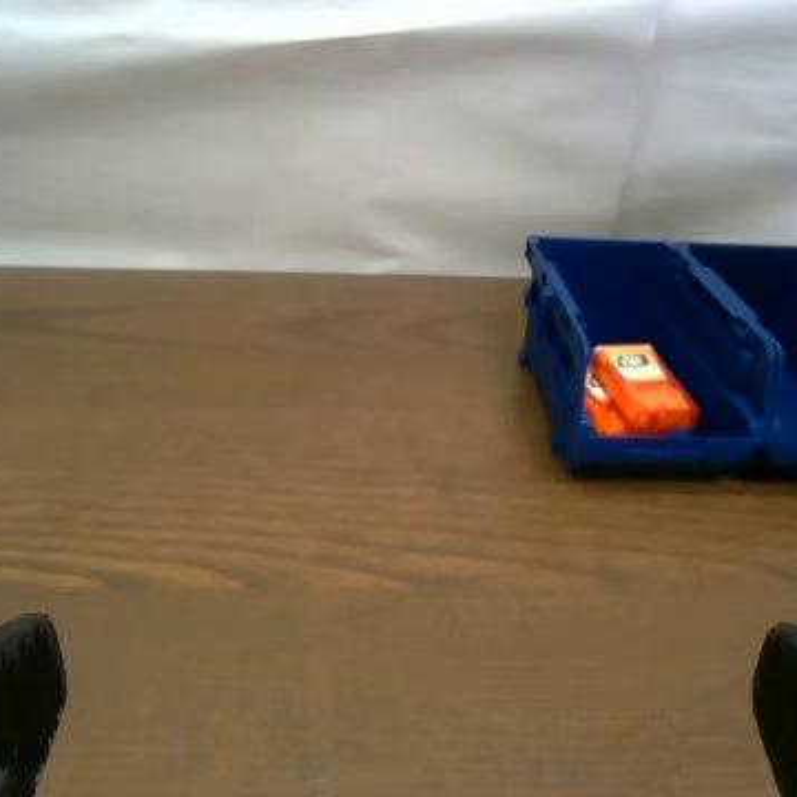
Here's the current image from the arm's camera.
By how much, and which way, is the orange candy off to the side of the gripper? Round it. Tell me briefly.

Roughly 0.11 m to the right.

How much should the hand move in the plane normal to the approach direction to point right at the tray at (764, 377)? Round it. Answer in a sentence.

It's 0.17 m to the right and 0.08 m down.

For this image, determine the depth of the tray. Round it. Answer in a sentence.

That's 0.36 m.

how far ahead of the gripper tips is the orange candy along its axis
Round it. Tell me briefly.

0.28 m.

